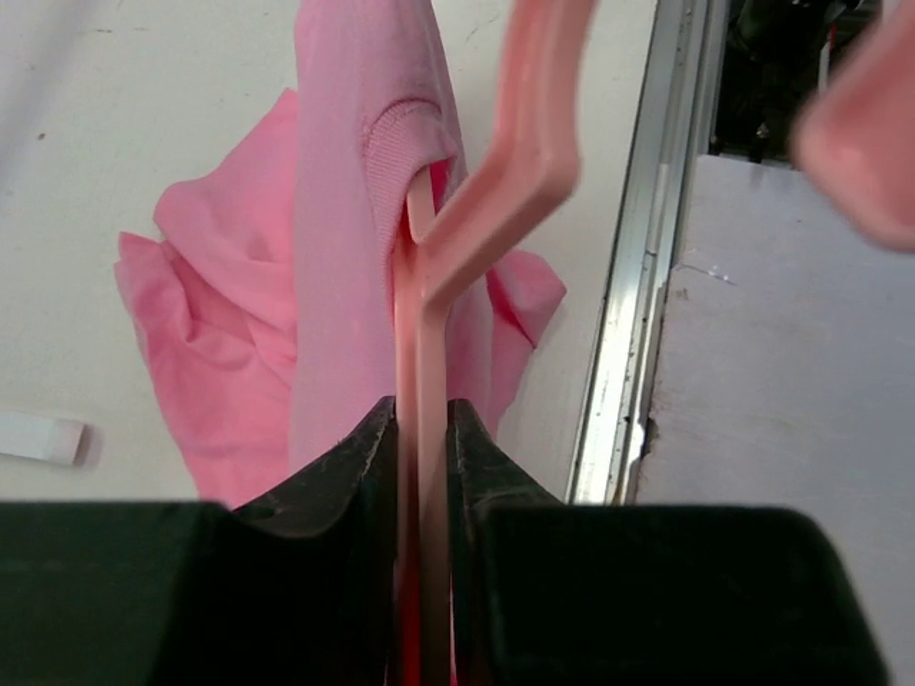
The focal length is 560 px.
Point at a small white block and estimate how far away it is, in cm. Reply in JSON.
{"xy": [36, 436], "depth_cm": 38.3}
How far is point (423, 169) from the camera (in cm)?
13.1
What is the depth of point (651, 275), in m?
0.395
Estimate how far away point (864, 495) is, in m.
0.346
